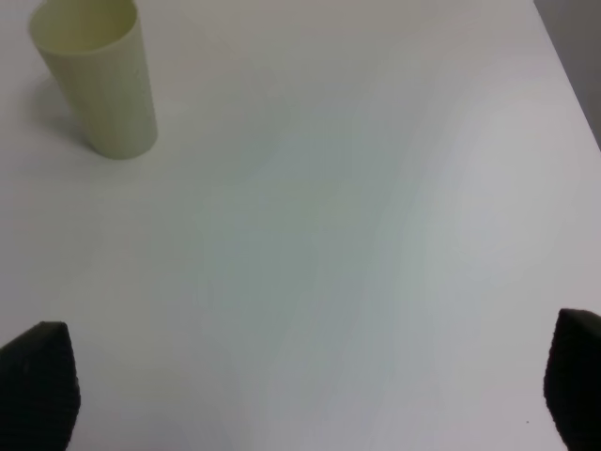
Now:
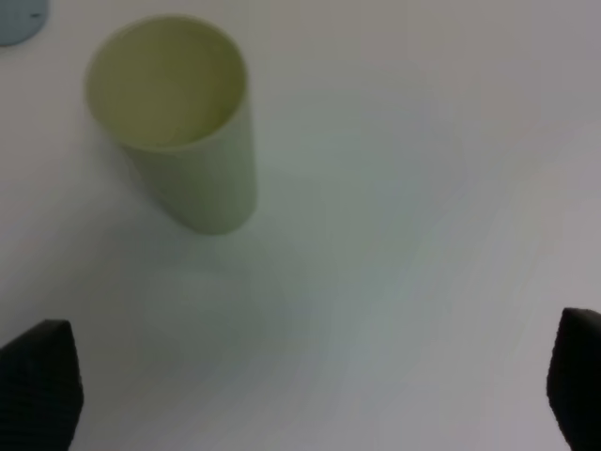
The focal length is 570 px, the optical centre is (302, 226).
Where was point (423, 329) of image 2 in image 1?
[287, 194]
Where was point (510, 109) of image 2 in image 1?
[331, 65]
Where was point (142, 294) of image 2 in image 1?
[77, 199]
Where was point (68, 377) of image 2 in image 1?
on the gripper
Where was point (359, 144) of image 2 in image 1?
[228, 94]
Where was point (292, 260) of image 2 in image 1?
[188, 166]
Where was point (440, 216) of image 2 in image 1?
[291, 130]
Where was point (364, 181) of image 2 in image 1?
[235, 115]
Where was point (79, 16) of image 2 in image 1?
[2, 36]
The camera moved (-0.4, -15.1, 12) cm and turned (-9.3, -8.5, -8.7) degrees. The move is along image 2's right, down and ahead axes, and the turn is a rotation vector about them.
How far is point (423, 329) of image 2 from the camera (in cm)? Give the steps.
In image 1: (287, 194)
Lens distortion: small
Without the rotation = (287, 194) rotated by (9.3, 8.5, 8.7) degrees = (385, 104)
Shift in y = 104 - 329 = -225 px
Pixels from centre = 104 - 226 = -122 px
Depth = (focal length × move down - pixels from centre × move ahead) / shift = (570 × (-15.1) - (-122) × 12) / (-225) = (-8607 - (-1464)) / (-225) = -7143 / (-225) = 31.7 cm
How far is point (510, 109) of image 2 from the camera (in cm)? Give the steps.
In image 1: (331, 65)
Lens distortion: small
Without the rotation = (331, 65) rotated by (9.3, 8.5, 8.7) degrees = (455, -32)
Shift in y = -32 - 109 = -141 px
Pixels from centre = -32 - 226 = -258 px
Depth = (focal length × move down - pixels from centre × move ahead) / shift = (570 × (-15.1) - (-258) × 12) / (-141) = (-8607 - (-3096)) / (-141) = -5511 / (-141) = 39.1 cm
